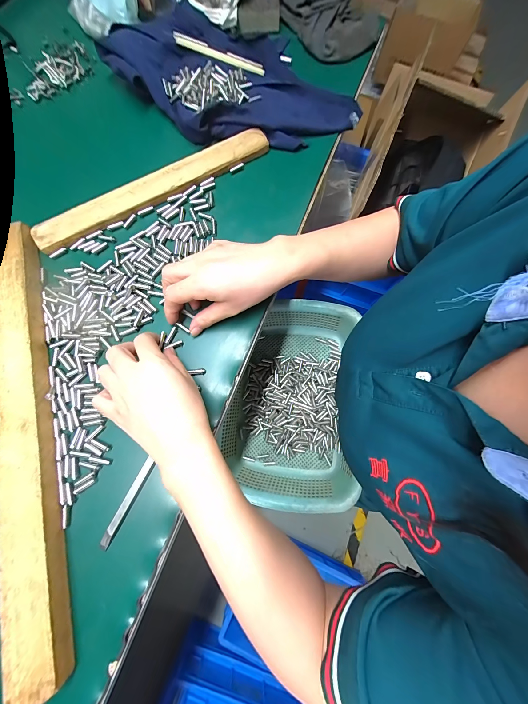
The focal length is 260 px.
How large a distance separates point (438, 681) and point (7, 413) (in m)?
0.39

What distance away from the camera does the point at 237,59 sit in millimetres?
366

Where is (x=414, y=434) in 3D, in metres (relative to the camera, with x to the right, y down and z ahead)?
(0.113, 0.062, 0.193)

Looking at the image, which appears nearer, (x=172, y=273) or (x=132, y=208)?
(x=172, y=273)

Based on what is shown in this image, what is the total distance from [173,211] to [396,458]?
14.52 inches

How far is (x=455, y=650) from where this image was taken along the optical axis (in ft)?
0.49

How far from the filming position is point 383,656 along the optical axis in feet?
0.54

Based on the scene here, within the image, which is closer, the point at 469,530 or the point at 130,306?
the point at 469,530

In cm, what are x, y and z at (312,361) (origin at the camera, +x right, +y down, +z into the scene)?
(8.5, 1.6, 45.3)

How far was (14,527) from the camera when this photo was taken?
228 mm

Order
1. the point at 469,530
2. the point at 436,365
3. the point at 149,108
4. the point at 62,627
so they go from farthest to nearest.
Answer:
1. the point at 149,108
2. the point at 62,627
3. the point at 436,365
4. the point at 469,530

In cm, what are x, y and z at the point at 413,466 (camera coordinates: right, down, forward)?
(11.2, 8.6, 19.2)

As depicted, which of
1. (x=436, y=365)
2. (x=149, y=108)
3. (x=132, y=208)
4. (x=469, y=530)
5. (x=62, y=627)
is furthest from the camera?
(x=149, y=108)

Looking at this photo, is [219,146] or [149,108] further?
[149,108]

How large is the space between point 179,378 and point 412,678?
24.8cm

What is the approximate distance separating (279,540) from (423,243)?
0.31m

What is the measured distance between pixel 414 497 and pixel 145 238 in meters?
0.38

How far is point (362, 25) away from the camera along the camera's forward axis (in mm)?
389

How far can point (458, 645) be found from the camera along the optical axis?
14.9cm

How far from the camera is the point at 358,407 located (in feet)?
0.80

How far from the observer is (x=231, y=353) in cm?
29.3

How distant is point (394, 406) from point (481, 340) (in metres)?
0.08

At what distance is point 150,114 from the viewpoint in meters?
0.39
